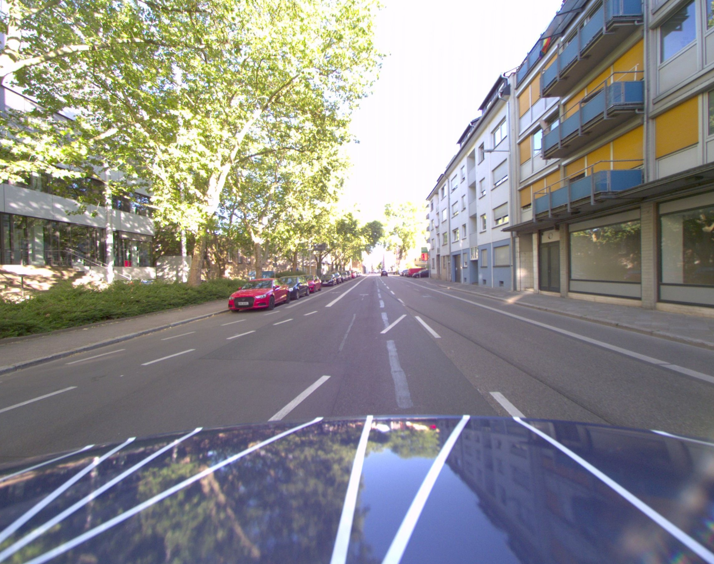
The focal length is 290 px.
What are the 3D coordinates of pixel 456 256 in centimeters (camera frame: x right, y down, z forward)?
(1121, -284, 3112)

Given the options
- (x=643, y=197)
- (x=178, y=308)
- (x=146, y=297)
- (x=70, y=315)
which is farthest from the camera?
(x=178, y=308)

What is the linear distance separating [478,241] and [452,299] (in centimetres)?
974

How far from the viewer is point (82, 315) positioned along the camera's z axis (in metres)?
9.11

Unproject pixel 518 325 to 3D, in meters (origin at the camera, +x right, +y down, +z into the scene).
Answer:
(4.87, 1.28, 8.34)

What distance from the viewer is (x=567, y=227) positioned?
1228 centimetres

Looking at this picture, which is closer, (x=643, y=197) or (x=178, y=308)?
(x=643, y=197)

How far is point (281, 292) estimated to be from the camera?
562 inches

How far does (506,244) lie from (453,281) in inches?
538

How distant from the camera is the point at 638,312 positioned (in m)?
8.87

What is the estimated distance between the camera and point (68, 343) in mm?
7736

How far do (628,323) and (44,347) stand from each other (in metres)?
15.1

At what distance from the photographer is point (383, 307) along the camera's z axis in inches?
505

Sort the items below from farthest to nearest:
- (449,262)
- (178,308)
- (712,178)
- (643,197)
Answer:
1. (449,262)
2. (178,308)
3. (643,197)
4. (712,178)

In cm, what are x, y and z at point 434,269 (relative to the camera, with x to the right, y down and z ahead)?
(1158, -185, 4122)

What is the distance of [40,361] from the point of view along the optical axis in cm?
641

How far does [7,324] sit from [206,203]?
9.43 meters

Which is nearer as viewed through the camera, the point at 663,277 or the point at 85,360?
the point at 85,360

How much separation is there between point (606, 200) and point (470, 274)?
682 inches

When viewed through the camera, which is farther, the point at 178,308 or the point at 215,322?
the point at 178,308

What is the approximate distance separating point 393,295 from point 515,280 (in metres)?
7.54

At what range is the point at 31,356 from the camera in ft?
22.0

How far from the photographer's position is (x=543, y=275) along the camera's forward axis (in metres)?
14.3
